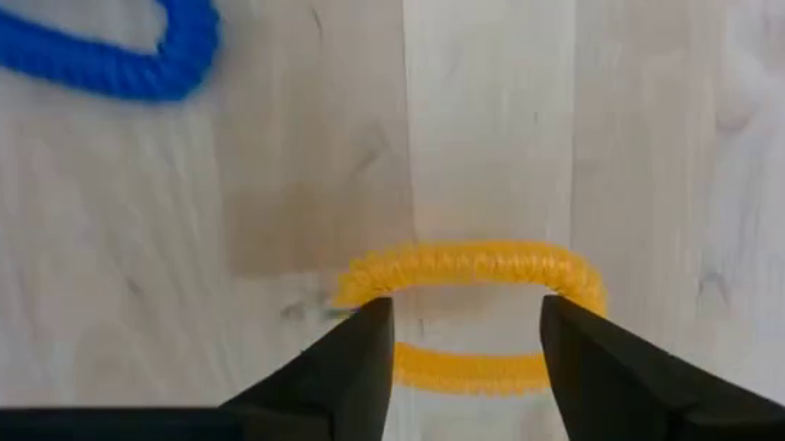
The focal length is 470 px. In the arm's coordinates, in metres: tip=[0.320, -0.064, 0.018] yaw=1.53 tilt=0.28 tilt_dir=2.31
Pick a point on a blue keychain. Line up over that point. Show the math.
Blue keychain: at (88, 65)
Where the gripper would land: (444, 291)
Error right in the image ≈ -0.080 m
Error up in the image ≈ 0.055 m
Image right, in the arm's axes = (cos(yaw), sin(yaw)) = (cos(1.53), sin(1.53)) = (0.041, 0.999)
Image up, in the arm's axes = (-sin(yaw), cos(yaw)) = (-0.999, 0.041)
Move = error right × image right + error up × image up = -0.080 × (0.041, 0.999) + 0.055 × (-0.999, 0.041) = (-0.058, -0.078) m
Goal = tip + move = (0.320, -0.064) + (-0.058, -0.078) = (0.262, -0.142) m
Distance to move = √((-0.058)² + (-0.078)²) = 0.097 m
Already lined up (within 0.02 m)? 0.097 ≥ 0.02, so no
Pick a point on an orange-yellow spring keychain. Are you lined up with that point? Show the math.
Orange-yellow spring keychain: at (502, 260)
Where the gripper would land: (444, 291)
Error right in the image ≈ 0.016 m
Error up in the image ≈ 0.008 m
Image right, in the arm's axes = (cos(yaw), sin(yaw)) = (cos(1.53), sin(1.53)) = (0.041, 0.999)
Image up, in the arm's axes = (-sin(yaw), cos(yaw)) = (-0.999, 0.041)
Move = error right × image right + error up × image up = 0.016 × (0.041, 0.999) + 0.008 × (-0.999, 0.041) = (-0.007, 0.016) m
Goal = tip + move = (0.320, -0.064) + (-0.007, 0.016) = (0.313, -0.048) m
Distance to move = √((-0.007)² + 0.016²) = 0.017 m
Lined up (within 0.02 m)? 0.017 < 0.02, so yes
